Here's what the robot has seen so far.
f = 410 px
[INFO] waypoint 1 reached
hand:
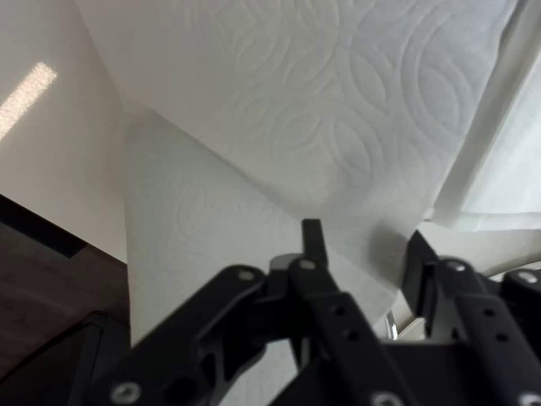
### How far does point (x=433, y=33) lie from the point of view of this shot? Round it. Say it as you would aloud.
Thirteen centimetres.

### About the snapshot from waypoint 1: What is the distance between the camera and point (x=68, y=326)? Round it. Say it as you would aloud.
One hundred ninety-one centimetres.

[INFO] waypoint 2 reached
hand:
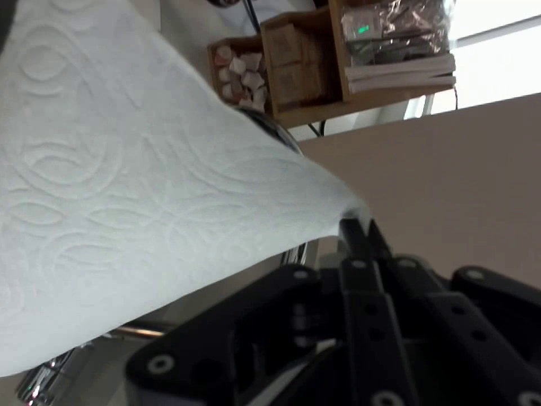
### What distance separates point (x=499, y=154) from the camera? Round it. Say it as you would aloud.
Fifty-eight centimetres.

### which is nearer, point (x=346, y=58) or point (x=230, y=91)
Point (x=346, y=58).

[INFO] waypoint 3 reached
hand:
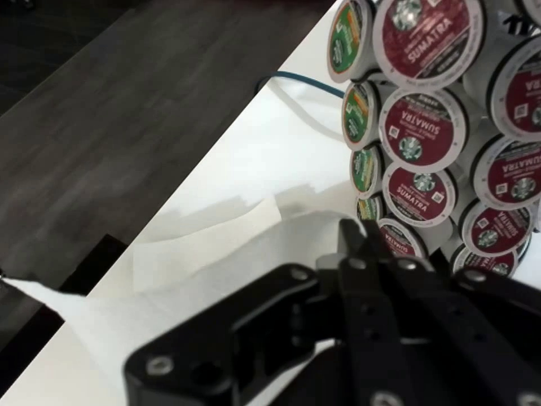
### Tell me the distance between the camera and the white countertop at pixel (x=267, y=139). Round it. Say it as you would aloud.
Fifty-five centimetres.

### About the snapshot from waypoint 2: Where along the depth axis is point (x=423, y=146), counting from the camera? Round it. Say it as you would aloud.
Sixty-four centimetres.

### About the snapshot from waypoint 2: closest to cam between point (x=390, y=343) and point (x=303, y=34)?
Point (x=390, y=343).

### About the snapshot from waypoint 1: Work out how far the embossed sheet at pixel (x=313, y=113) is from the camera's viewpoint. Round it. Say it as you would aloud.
Sixteen centimetres.

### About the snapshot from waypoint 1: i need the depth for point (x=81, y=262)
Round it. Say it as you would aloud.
One hundred sixty-five centimetres.

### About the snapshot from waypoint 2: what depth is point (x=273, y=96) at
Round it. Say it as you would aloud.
Seventy-five centimetres.

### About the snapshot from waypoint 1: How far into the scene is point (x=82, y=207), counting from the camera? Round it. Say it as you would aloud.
Forty-one centimetres.

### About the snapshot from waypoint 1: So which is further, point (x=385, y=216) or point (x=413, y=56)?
Point (x=385, y=216).

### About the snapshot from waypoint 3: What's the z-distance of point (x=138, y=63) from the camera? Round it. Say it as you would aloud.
Two hundred forty-nine centimetres.

